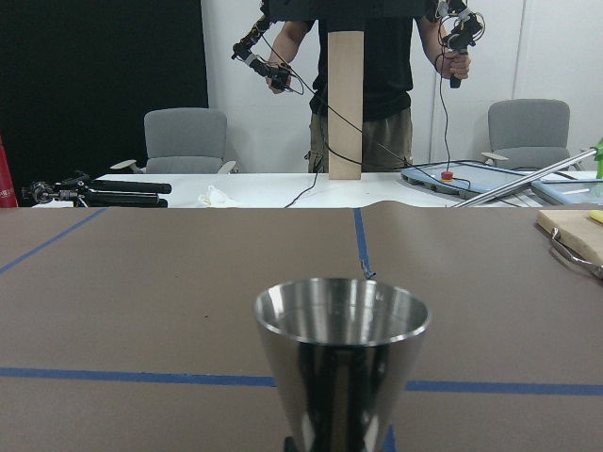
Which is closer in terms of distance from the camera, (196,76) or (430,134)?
(196,76)

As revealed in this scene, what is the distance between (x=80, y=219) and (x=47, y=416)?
1.409ft

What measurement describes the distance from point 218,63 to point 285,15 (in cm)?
137.3

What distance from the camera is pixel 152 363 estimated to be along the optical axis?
0.33 meters

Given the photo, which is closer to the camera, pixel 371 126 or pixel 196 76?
pixel 371 126

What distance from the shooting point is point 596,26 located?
225.4 cm

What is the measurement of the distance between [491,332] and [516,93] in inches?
95.06

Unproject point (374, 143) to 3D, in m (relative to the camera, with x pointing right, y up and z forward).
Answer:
(0.262, 0.307, 1.586)

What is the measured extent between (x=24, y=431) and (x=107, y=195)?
731mm

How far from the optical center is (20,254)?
53.2 centimetres

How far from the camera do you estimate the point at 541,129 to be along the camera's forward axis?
2281 mm

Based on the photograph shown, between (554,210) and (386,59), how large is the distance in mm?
1045

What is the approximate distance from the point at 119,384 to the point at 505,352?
0.28 metres

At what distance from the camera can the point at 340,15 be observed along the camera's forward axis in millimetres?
1124

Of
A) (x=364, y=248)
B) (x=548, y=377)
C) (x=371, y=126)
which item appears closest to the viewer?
(x=548, y=377)

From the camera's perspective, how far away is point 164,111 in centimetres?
224.4

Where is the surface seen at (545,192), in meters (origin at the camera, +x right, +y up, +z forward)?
(0.558, 0.082, 1.001)

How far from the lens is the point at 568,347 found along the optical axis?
332 mm

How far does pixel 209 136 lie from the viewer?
225.7 cm

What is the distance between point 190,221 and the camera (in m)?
0.63

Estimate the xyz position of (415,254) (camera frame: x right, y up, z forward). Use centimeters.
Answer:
(13.0, -3.0, 50.1)

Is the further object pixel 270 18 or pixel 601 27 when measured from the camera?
pixel 601 27

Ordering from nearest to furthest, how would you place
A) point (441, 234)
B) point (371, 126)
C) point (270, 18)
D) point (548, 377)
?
point (548, 377), point (441, 234), point (270, 18), point (371, 126)
